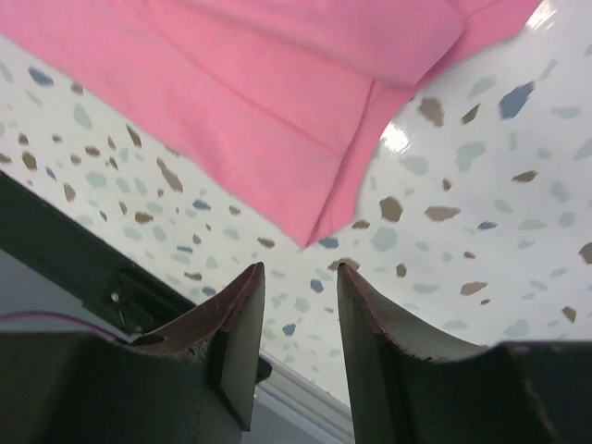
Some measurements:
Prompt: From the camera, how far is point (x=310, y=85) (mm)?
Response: Roughly 222 mm from the viewpoint.

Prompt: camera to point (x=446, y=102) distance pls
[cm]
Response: 21.0 cm, roughly.

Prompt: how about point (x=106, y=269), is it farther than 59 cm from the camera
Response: no

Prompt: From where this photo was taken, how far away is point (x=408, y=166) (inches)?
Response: 9.4 in or so.

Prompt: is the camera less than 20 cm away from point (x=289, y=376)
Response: no

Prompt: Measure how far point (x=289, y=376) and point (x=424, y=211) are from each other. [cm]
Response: That's roughly 26.3 cm.

